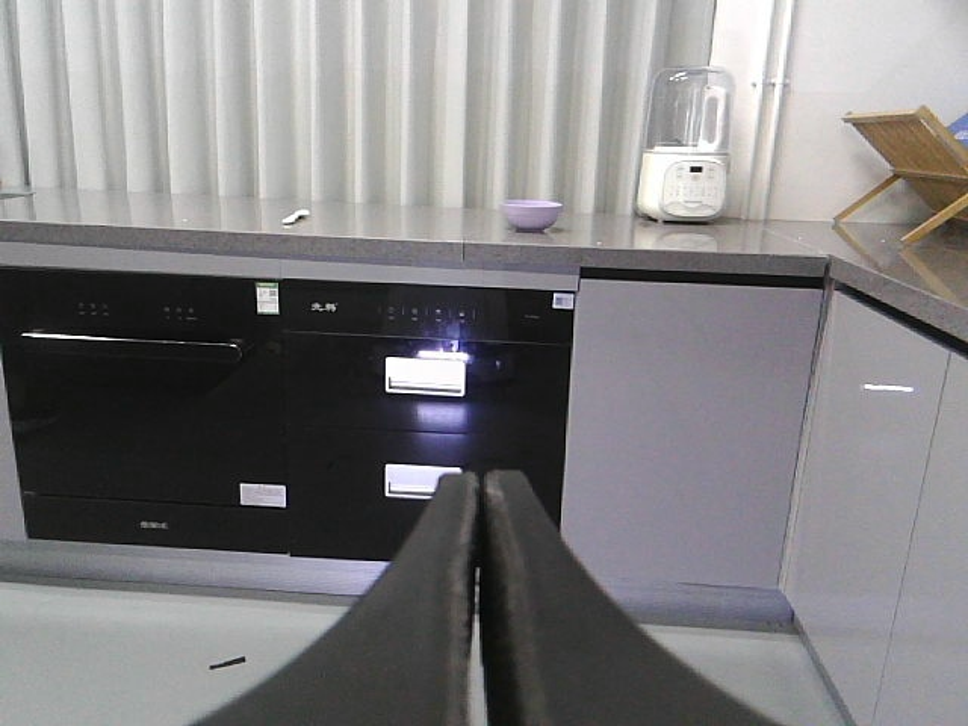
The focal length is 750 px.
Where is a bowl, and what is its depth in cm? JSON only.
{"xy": [530, 215], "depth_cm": 154.5}
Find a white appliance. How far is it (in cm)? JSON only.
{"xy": [684, 173], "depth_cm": 176.3}
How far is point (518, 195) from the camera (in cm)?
204.6
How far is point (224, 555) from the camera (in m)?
1.662
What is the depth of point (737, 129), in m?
1.923
